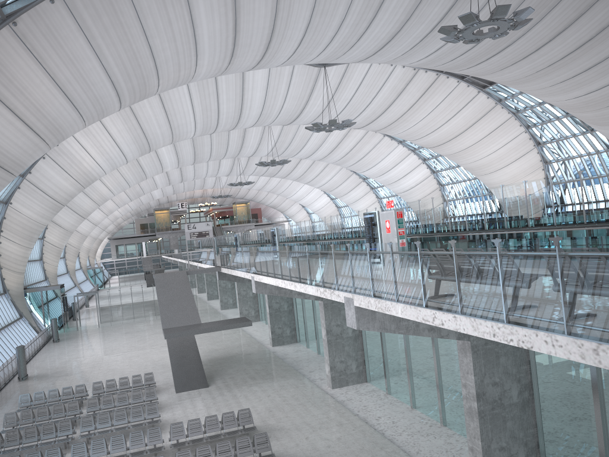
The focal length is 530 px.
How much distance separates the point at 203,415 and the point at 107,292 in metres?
30.2

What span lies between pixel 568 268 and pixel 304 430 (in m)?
13.4

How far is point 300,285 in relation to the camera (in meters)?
14.9

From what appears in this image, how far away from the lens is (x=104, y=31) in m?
21.8

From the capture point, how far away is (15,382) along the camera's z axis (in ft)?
92.6

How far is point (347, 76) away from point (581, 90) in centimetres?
1731

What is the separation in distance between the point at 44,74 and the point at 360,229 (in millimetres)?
15435

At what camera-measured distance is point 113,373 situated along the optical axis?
28057mm

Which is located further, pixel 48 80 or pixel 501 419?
pixel 48 80

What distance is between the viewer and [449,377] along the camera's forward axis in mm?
15958

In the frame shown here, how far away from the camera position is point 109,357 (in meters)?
32.3

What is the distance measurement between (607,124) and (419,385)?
101 feet

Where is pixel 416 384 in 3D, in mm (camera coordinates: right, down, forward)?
(3816, 5342, 18046)

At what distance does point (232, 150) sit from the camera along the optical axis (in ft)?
209

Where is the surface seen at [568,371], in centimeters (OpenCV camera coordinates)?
(572, 310, 1142)

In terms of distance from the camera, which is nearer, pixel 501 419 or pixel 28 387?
pixel 501 419

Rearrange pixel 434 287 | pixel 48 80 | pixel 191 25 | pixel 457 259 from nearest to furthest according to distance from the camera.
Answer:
pixel 457 259 → pixel 434 287 → pixel 48 80 → pixel 191 25

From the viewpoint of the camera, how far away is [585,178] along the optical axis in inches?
504

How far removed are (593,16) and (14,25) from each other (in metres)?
29.3

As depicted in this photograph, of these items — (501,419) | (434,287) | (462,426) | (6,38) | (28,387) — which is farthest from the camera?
(28,387)

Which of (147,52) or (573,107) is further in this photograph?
(573,107)

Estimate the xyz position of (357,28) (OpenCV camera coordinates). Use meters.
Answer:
(2.85, -10.82, 28.52)

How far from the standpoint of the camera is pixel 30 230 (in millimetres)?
40574
